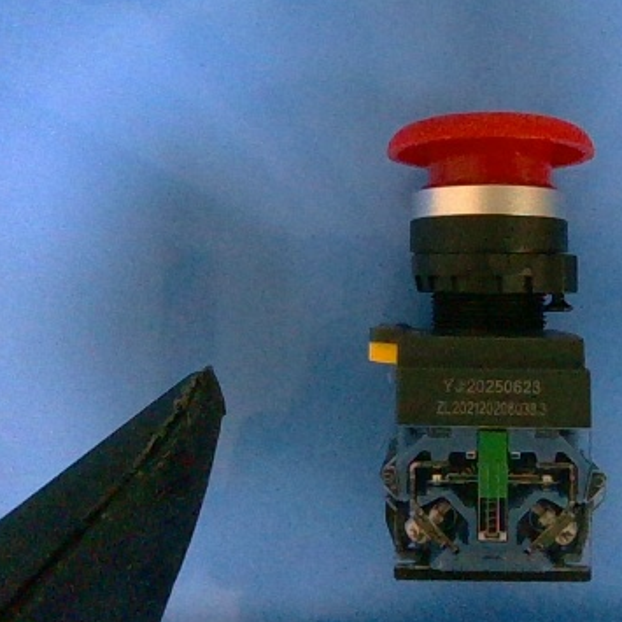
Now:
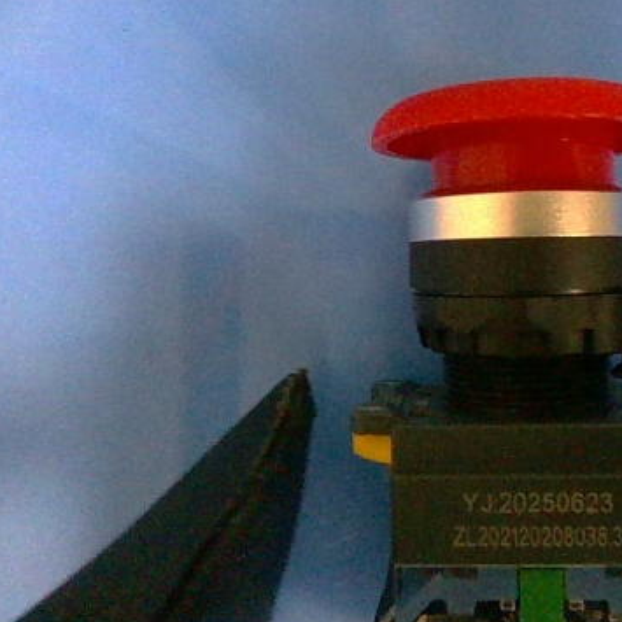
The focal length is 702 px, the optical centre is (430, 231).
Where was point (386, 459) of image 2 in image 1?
[392, 360]
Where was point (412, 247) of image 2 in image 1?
[413, 223]
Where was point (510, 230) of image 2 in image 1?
[480, 209]
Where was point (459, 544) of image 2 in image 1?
[440, 412]
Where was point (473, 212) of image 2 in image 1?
[456, 198]
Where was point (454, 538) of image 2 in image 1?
[437, 408]
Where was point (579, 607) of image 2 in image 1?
[517, 457]
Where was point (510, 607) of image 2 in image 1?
[472, 456]
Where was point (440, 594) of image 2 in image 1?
[426, 447]
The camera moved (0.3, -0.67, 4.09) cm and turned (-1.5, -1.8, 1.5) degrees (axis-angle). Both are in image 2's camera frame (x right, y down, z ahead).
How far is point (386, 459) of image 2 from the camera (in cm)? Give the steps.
Match in image 1: (392, 360)
Lens distortion: small
With the camera's turn undone = (392, 360) rotated by (1.5, 1.8, -1.5) degrees = (417, 342)
Shift in y = 342 - 459 = -117 px
Pixels from centre = 342 - 231 = 111 px
Depth = (focal length * move down - pixels from centre * move ahead) / shift = (702 * (-0.67) - 111 * 4.09) / (-117) = (-470.34 - 453.99) / (-117) = -924.33 / (-117) = 7.9 cm
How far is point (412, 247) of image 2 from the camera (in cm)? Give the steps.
Match in image 1: (413, 223)
Lens distortion: small
With the camera's turn undone = (413, 223) rotated by (1.5, 1.8, -1.5) degrees = (435, 205)
Shift in y = 205 - 247 = -42 px
Pixels from centre = 205 - 231 = -26 px
Depth = (focal length * move down - pixels from centre * move ahead) / shift = (702 * (-0.67) - (-26) * 4.09) / (-42) = (-470.34 - (-106.34)) / (-42) = -364 / (-42) = 8.7 cm
